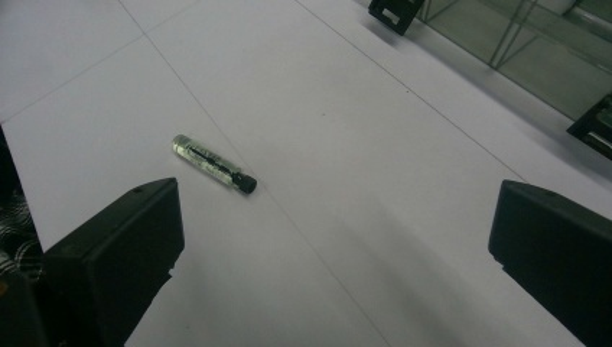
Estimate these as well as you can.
Looking at this photo, what's the depth of the surface at column 210, row 18 in meters? Number only. 0.21
How far apart are the surface at column 409, row 46 and the black cap at pixel column 246, row 184 in real space, point to point in meters? Number only. 0.12
The surface at column 409, row 46 — depth in meters? Number only. 0.18
How far away from the viewer does the black cap at pixel column 246, row 184 sit in meters? Number only. 0.15
Distance from camera to the surface at column 197, row 216: does it exceed 0.07 m? Reply YES or NO. YES.
is the surface at column 442, row 256 further away than 0.17 m from cam
Reply YES or NO. NO.
Camera-to-surface at column 567, row 135 range in meters? Number only. 0.14
i need the depth for the surface at column 227, row 330
Give it in meters. Number only. 0.13
